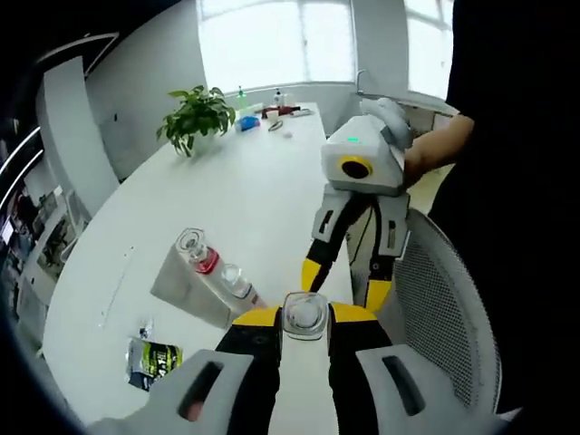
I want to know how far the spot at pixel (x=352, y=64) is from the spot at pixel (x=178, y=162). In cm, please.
203.2
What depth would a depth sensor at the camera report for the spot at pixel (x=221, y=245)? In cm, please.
40.6
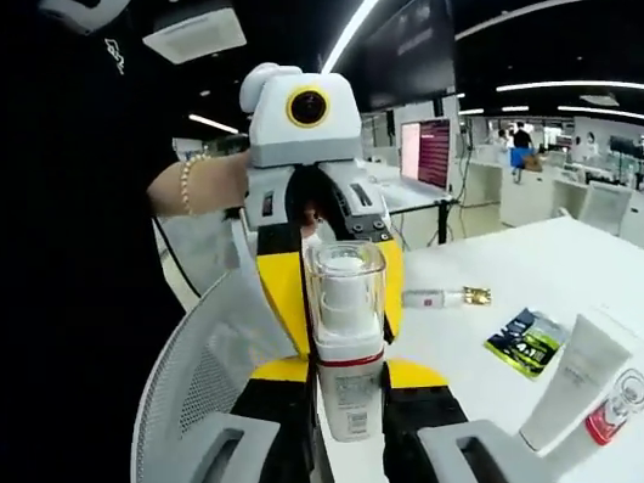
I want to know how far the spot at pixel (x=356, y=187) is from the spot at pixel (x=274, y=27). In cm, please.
346.5
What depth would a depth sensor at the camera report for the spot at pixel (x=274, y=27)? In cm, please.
233.0
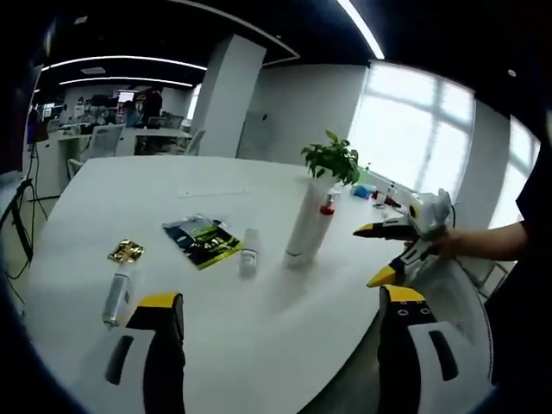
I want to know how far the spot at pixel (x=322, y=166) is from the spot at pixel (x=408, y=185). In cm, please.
166.6
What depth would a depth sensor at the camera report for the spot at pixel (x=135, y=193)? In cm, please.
43.6
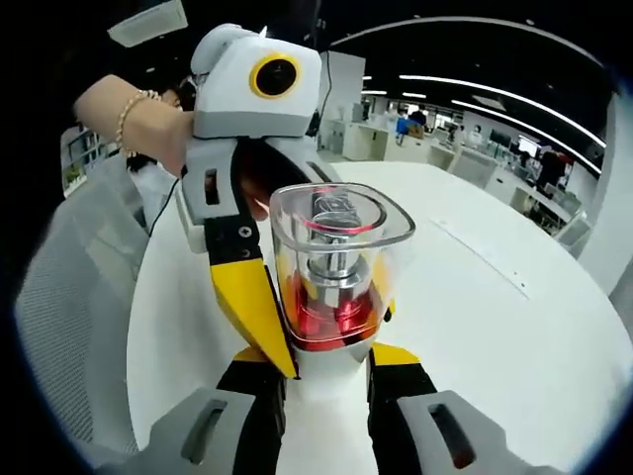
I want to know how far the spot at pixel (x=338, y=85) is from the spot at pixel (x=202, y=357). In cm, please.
516.1
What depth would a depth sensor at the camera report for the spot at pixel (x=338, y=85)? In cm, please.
368.8
